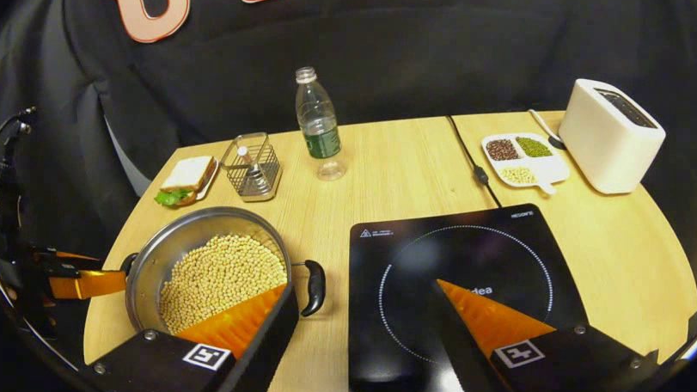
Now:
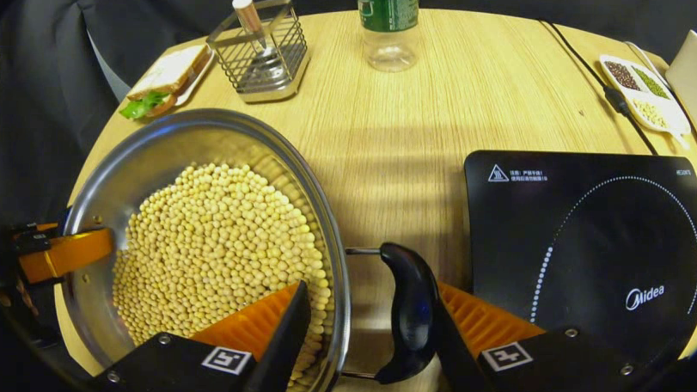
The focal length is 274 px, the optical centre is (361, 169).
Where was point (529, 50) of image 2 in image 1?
[426, 147]
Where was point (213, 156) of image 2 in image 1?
[228, 231]
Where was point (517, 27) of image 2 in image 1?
[424, 127]
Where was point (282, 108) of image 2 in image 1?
[266, 205]
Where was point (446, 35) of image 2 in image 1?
[369, 146]
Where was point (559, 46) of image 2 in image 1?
[452, 138]
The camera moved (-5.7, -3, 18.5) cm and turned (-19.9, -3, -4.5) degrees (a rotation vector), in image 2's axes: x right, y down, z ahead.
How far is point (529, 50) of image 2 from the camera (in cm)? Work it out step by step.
Same point in image 1: (426, 147)
Lens distortion: too large to triangulate
Depth by eye ≈ 27.8 cm
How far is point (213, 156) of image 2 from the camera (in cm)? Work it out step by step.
Same point in image 1: (228, 231)
Lens distortion: too large to triangulate
Depth by eye ≈ 18.8 cm
